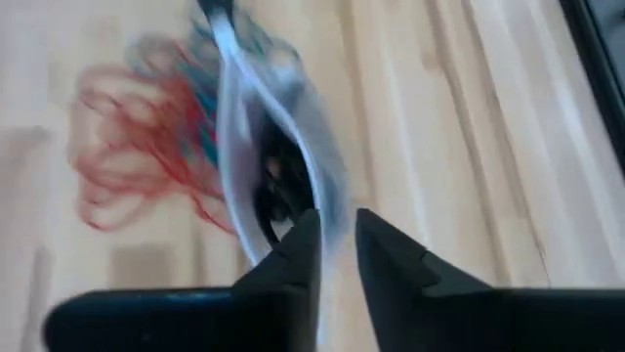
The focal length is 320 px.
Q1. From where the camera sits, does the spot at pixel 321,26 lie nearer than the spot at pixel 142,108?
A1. no

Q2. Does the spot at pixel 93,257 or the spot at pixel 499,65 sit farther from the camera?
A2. spot at pixel 499,65

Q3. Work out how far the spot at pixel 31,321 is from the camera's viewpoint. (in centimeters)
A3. 22.4

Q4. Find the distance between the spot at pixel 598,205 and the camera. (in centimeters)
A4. 34.6

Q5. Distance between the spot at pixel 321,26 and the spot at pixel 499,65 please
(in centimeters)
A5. 21.6

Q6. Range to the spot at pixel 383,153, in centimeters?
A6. 31.4

